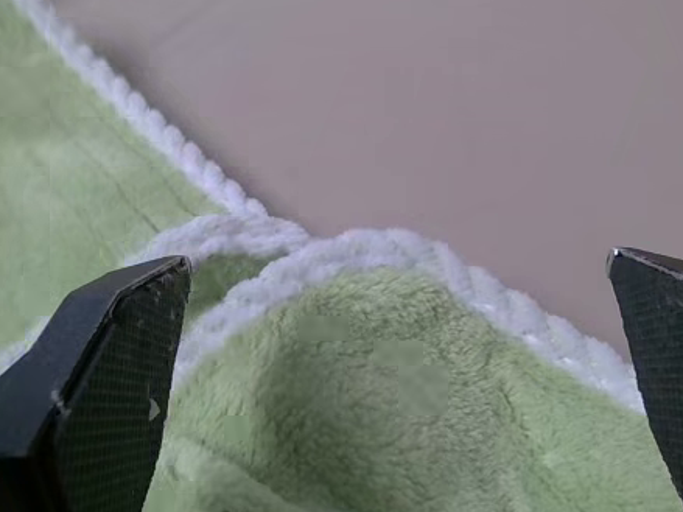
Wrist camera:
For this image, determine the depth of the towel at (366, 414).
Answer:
In this image, the depth of the towel at (366, 414) is roughly 11.4 centimeters.
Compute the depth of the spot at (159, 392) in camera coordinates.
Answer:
Looking through the camera, the spot at (159, 392) is about 8.8 centimeters away.
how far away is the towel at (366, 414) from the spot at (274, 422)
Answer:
As the crow flies, the spot at (274, 422) to the towel at (366, 414) is 1.7 centimeters.
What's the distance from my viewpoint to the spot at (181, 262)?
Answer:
The camera sees the spot at (181, 262) at a depth of 10.0 centimeters.
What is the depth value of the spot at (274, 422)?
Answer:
The camera sees the spot at (274, 422) at a depth of 11.3 centimeters.
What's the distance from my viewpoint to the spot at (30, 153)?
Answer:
The camera is separated from the spot at (30, 153) by 18.7 centimeters.
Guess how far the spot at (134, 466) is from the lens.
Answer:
The spot at (134, 466) has a depth from the camera of 7.8 centimeters.
